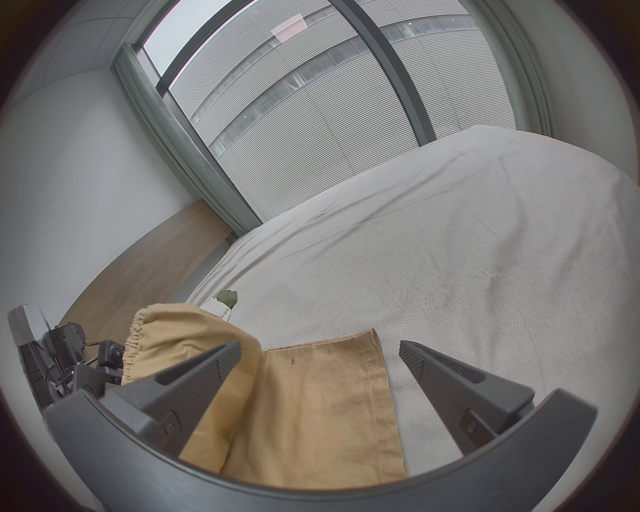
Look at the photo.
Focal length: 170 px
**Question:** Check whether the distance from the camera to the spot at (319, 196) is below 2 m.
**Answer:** yes

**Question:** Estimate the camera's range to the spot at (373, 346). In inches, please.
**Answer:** 7.3 in.

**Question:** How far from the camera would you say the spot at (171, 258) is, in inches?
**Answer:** Depth: 35.2 in.

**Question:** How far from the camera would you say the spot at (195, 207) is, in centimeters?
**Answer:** About 116.1 cm from the camera.

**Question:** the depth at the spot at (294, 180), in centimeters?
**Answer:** The depth is 117.1 cm.

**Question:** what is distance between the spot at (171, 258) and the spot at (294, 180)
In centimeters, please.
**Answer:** Estimated: 98.5 cm.

